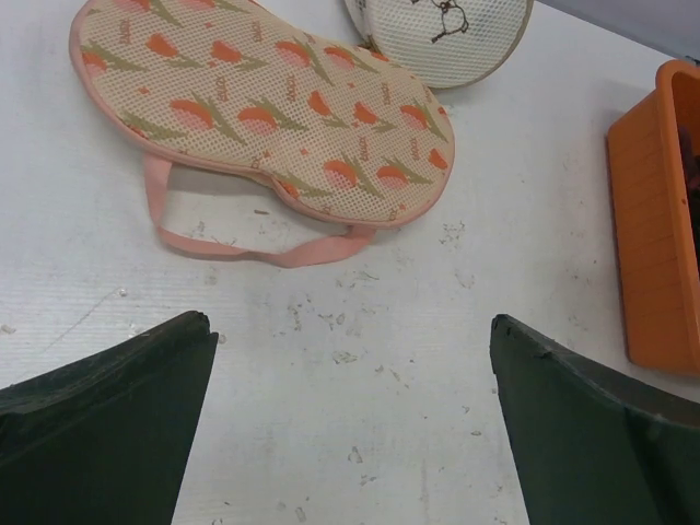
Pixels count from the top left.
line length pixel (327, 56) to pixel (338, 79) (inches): 0.8
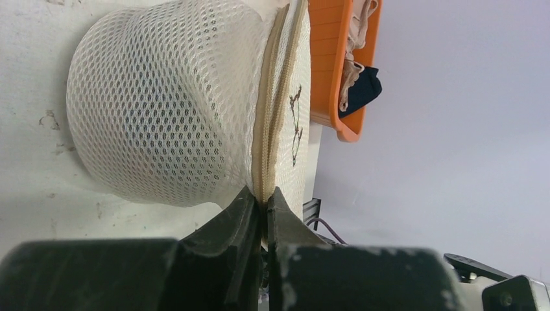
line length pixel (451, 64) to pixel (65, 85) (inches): 29.3
